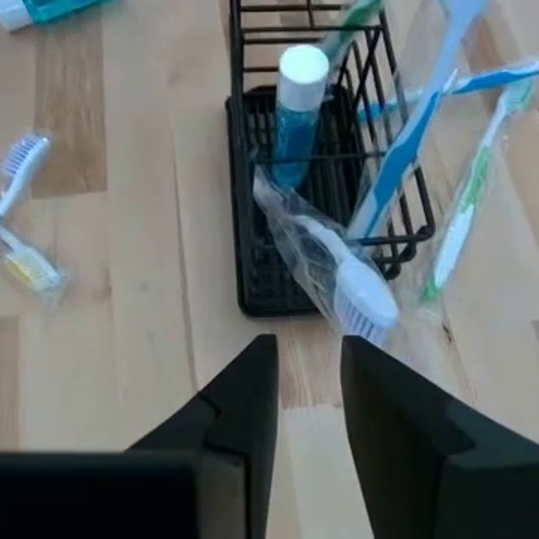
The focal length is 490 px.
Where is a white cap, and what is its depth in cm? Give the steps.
Position in the image: (304, 65)
Endpoints: (300, 111), (305, 45)
Size in the image = sqrt((305 - 300)^2 + (111 - 45)^2) = 66 px
Physical size: about 2.9 cm
Depth = focal length * physical size / size in the image = 490 * 2.9 / 66 = 21.5 cm
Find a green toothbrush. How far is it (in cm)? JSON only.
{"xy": [514, 98], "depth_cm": 33.4}
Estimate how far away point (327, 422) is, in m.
0.26
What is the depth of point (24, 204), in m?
0.30
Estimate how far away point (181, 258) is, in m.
0.29
